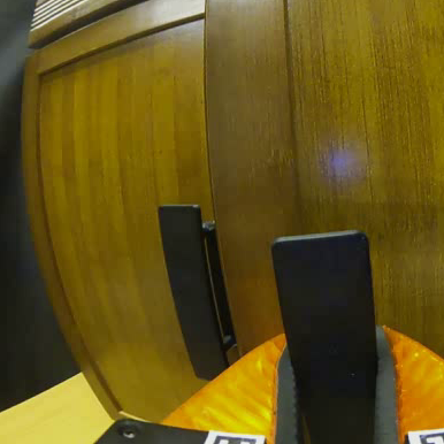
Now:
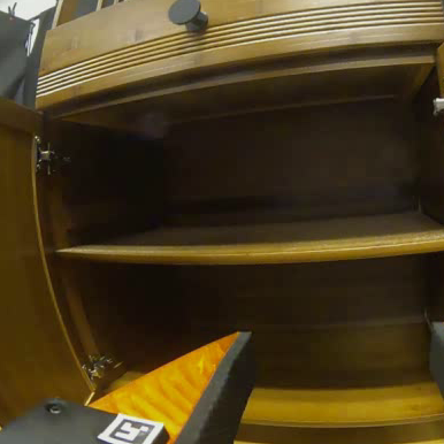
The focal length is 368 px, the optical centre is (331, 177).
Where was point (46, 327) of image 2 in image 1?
moved
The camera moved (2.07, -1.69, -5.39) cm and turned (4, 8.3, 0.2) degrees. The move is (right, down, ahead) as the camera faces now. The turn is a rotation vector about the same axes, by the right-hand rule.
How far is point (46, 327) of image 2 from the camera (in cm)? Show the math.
Match in image 1: it moved, so can't triangulate
Depth ≈ 12.7 cm
